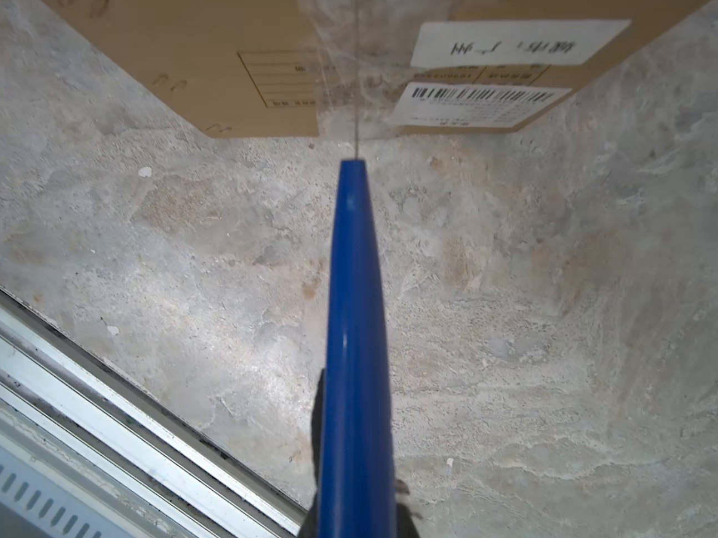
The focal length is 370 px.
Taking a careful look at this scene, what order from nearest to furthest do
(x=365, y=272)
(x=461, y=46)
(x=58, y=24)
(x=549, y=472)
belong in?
(x=365, y=272), (x=461, y=46), (x=58, y=24), (x=549, y=472)

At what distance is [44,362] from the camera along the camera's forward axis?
0.890 feet

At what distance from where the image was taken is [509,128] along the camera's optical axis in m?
0.255

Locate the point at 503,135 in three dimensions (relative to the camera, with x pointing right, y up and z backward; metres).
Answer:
(0.100, 0.085, -0.276)

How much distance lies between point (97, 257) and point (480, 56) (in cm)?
27.1

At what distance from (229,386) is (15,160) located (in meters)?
0.209

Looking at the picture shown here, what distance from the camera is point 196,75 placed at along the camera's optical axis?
0.552ft

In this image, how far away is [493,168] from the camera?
27.8 centimetres

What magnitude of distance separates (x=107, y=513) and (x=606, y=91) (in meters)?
0.473

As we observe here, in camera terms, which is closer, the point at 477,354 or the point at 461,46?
the point at 461,46

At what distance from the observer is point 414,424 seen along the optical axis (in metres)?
0.285

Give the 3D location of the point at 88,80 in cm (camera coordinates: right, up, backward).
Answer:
(-18.3, 11.7, -26.3)

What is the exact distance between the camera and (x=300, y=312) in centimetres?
27.7

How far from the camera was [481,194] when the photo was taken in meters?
0.278

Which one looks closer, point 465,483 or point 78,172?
point 78,172

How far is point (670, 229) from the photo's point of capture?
0.286 metres

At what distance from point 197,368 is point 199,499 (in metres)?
0.101
